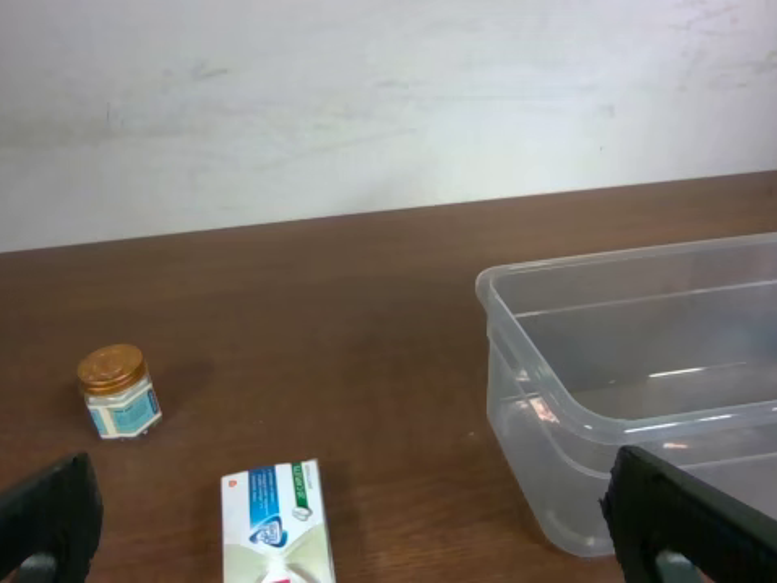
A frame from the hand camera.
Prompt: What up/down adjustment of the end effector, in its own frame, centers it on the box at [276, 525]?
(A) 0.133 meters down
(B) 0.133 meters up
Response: A

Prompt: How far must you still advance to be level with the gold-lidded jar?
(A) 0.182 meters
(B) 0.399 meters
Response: A

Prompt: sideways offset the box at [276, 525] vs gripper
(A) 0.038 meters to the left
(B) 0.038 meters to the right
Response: A

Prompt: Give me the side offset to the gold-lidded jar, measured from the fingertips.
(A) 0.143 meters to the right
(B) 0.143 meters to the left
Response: B

